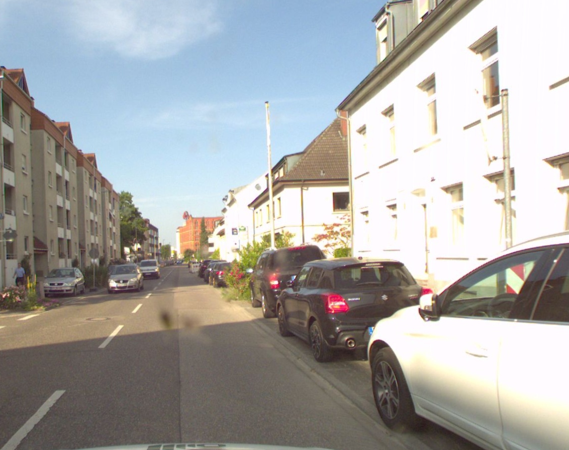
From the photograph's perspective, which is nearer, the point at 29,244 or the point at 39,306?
the point at 39,306

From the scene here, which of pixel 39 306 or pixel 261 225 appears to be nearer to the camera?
pixel 39 306

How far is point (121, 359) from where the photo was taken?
7.09 meters

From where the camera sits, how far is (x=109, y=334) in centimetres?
953

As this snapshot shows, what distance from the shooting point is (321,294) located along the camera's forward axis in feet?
23.4

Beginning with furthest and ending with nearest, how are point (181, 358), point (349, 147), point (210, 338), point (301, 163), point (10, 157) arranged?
point (301, 163)
point (10, 157)
point (349, 147)
point (210, 338)
point (181, 358)

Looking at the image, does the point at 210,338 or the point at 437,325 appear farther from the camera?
the point at 210,338

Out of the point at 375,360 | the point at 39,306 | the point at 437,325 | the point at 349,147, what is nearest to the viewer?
the point at 437,325

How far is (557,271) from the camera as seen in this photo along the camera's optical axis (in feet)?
9.44

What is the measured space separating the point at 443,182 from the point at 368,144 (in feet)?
19.2

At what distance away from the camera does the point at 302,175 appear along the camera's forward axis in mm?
36553

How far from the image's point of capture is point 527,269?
3.11 meters

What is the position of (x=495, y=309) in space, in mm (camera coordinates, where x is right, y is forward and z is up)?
(1209, 3222, -507)

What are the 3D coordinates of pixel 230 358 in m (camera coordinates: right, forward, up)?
(-0.86, 7.46, -2.04)

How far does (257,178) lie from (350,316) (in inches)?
2201

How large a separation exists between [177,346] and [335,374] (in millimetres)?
3133

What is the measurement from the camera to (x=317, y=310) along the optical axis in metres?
7.11

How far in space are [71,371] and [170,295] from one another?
14455 mm

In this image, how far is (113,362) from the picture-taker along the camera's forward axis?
683 cm

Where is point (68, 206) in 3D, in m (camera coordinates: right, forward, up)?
(-20.52, 43.34, 1.90)

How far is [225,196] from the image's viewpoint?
244ft

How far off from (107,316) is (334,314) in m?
8.27

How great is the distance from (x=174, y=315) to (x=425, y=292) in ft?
33.6
